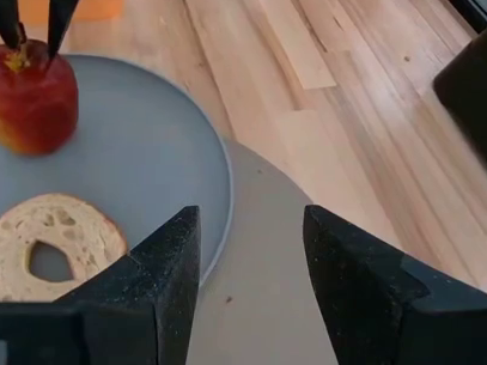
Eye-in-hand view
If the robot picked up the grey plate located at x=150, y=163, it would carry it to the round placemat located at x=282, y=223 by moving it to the right in the frame.
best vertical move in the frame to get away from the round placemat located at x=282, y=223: up
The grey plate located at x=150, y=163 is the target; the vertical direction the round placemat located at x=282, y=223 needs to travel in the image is up.
